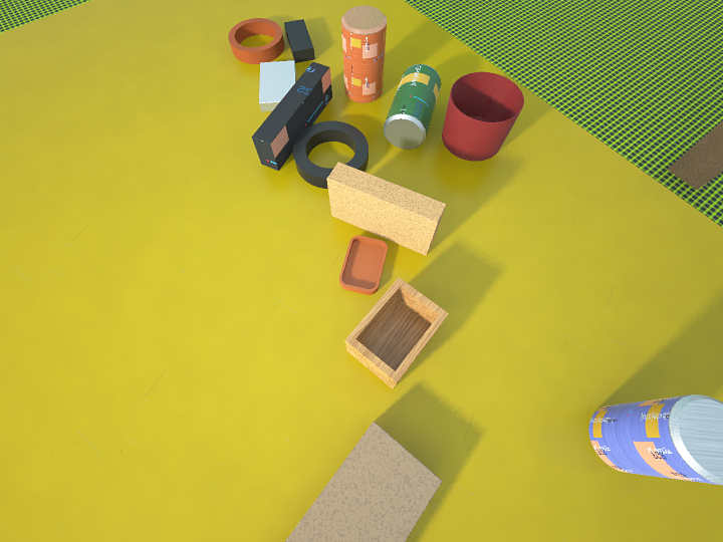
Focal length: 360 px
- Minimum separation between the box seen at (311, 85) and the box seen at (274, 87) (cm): 1 centimetre
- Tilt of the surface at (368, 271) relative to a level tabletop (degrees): 0 degrees
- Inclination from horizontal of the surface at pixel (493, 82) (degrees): 88 degrees
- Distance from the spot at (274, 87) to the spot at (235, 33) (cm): 16 centimetres
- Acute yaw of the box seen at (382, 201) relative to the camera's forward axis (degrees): 63 degrees
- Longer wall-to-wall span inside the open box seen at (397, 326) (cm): 8 centimetres
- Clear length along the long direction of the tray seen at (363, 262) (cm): 7 centimetres
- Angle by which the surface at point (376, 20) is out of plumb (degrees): 89 degrees
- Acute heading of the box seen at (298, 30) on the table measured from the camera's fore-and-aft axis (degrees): 16 degrees
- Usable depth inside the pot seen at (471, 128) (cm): 8 centimetres
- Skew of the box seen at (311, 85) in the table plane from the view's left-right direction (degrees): 65 degrees
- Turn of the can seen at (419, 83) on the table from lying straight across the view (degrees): 73 degrees
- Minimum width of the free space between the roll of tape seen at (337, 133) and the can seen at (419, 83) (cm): 3 centimetres
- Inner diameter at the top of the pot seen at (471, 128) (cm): 10 centimetres
